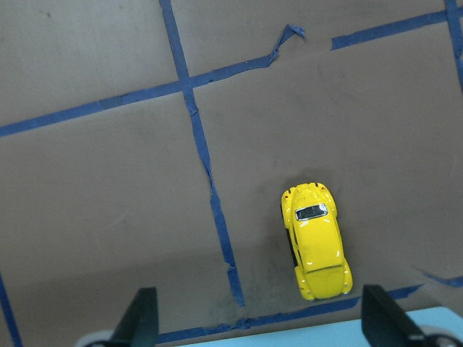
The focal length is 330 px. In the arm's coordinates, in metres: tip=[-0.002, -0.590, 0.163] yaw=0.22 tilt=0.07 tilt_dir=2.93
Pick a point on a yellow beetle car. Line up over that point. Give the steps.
Yellow beetle car: pixel (322, 269)
Going straight down, the gripper lands at: (256, 223)
Gap right in the picture ≈ 0.055 m
Gap up in the picture ≈ -0.033 m
Picture right, in the arm's axes = (cos(yaw), sin(yaw)) = (cos(0.22), sin(0.22)) = (0.976, 0.218)
Picture up, in the arm's axes = (-sin(yaw), cos(yaw)) = (-0.218, 0.976)
Move = gap right × picture right + gap up × picture up = 0.055 × (0.976, 0.218) + (-0.033) × (-0.218, 0.976) = (0.061, -0.020) m
Target = tip + move = (-0.002, -0.590) + (0.061, -0.020) = (0.059, -0.610) m
Distance to move = √(0.061² + (-0.020)²) = 0.064 m
Lined up before the move (within 0.02 m)? 0.064 ≥ 0.02, so no
